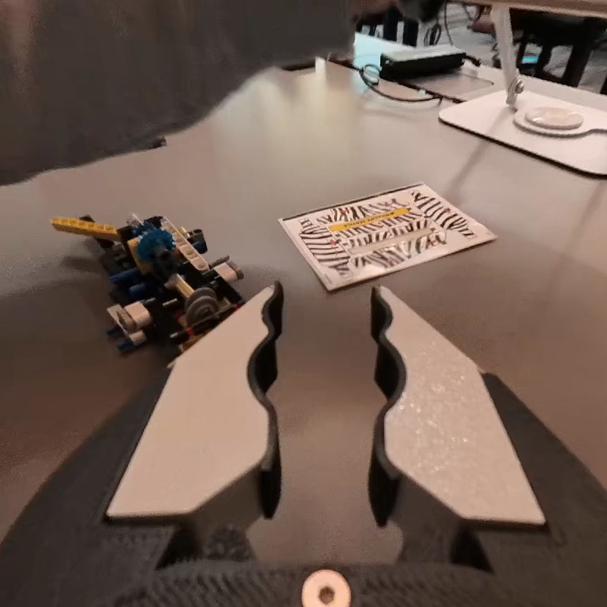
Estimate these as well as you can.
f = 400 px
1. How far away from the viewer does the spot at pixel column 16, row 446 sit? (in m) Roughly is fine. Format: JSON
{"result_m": 0.20}
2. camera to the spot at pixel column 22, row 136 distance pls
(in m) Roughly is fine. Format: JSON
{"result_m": 0.24}
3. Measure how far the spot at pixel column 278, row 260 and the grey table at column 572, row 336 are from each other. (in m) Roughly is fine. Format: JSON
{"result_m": 0.20}
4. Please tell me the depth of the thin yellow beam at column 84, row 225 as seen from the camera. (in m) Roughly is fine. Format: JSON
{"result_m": 0.30}
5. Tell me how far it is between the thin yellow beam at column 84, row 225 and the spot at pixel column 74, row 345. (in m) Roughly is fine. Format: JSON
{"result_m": 0.10}
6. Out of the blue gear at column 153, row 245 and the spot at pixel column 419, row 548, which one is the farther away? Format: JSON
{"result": "blue gear at column 153, row 245"}
